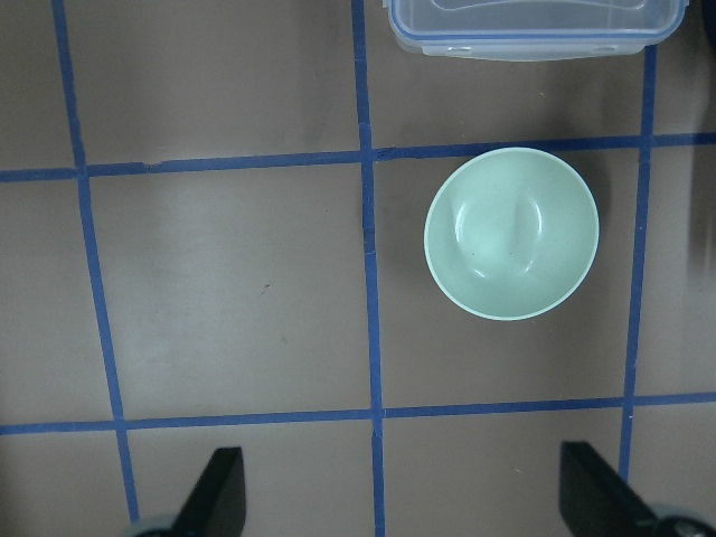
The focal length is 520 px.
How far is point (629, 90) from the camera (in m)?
0.43
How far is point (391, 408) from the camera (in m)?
0.49
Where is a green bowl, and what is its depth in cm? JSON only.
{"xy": [512, 220], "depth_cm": 44.8}
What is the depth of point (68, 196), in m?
0.45
